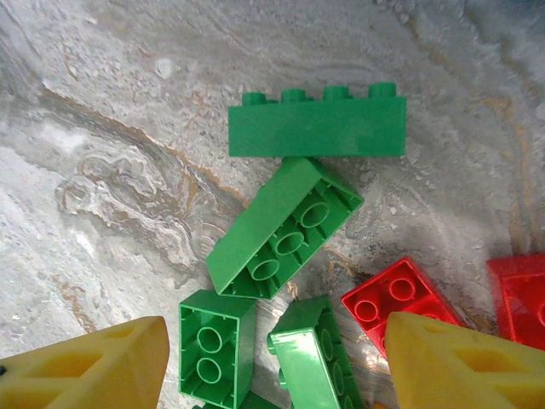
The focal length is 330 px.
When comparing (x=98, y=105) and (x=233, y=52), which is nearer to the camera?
(x=233, y=52)

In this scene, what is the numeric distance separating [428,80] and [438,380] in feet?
0.36

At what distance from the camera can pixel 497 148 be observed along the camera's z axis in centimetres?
12.6

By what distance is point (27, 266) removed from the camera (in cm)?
22.3

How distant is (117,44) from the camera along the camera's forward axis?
6.91 inches

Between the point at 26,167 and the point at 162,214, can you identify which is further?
the point at 26,167

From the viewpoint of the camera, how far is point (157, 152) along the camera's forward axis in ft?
0.58

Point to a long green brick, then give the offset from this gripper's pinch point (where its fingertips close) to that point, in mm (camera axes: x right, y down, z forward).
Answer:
[316,129], offset (14, -62, 23)

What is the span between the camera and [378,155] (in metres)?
0.11

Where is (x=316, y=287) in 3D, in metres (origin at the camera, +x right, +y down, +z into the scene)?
(0.020, 0.039, 0.157)

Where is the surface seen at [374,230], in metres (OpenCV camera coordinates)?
(0.044, 0.011, 0.145)

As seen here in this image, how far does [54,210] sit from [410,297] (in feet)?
0.69

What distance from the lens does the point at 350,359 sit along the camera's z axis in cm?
15.6

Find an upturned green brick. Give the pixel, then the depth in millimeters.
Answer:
(285, 228), 131 millimeters

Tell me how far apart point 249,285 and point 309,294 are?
1.26 inches

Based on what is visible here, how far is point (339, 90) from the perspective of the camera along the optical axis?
115 millimetres

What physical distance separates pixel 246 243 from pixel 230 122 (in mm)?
47

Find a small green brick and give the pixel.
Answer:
(218, 340)

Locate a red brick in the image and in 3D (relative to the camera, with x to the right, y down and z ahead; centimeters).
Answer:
(400, 297), at (4.7, 3.4, 12.3)

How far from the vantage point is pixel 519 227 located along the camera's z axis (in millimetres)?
127
